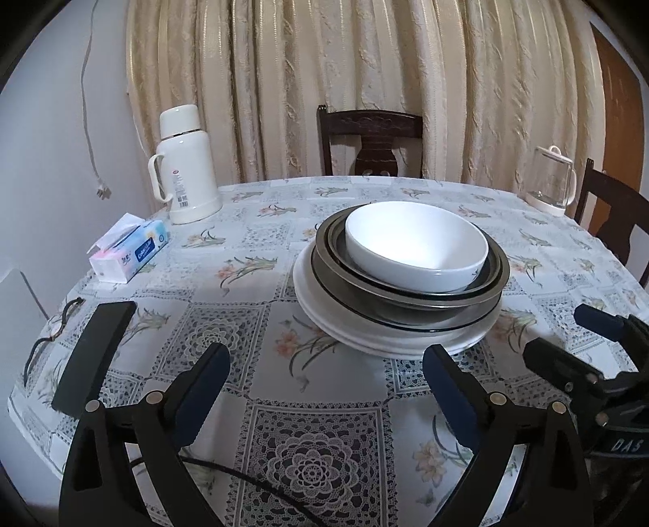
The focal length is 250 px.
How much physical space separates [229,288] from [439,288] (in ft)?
0.72

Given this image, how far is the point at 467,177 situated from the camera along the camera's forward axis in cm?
79.5

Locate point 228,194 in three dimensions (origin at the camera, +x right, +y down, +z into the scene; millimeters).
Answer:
(-247, -206, 580)

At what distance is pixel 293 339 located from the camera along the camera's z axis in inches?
8.29

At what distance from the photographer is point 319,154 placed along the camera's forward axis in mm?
843

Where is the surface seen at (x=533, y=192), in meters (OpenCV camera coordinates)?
(0.664, -0.264, 0.558)

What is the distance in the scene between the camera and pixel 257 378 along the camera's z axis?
178mm

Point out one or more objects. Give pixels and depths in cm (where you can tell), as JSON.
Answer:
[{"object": "white thermos", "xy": [185, 166], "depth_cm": 39.5}, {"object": "white bowl", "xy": [416, 243], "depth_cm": 22.1}, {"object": "black phone", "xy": [95, 357]}, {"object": "floral lace cloth", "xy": [316, 446]}, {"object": "tissue box", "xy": [130, 253], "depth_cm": 29.0}]

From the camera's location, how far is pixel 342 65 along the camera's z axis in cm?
65.6

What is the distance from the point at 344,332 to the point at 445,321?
0.224 ft

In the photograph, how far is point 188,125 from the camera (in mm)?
373

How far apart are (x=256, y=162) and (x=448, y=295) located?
2.803 feet

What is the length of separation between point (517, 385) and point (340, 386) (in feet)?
0.50

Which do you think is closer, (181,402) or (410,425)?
(181,402)

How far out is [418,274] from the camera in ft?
0.47

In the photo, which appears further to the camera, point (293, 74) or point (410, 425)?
point (293, 74)

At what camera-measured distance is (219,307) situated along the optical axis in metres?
0.25
